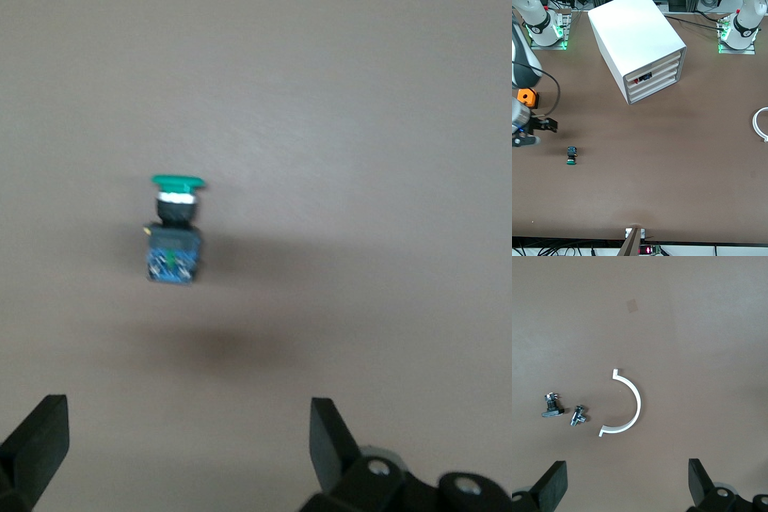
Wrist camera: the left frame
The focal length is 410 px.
In the pointing direction, the distance still to close between the jaws and the cap located at (173, 229) is 5.6 inches.
The side of the gripper that the cap located at (173, 229) is on is the left.
On the wrist cam picture, the cap located at (173, 229) is away from where the fingers aim, vertically, by 2.5 inches up.
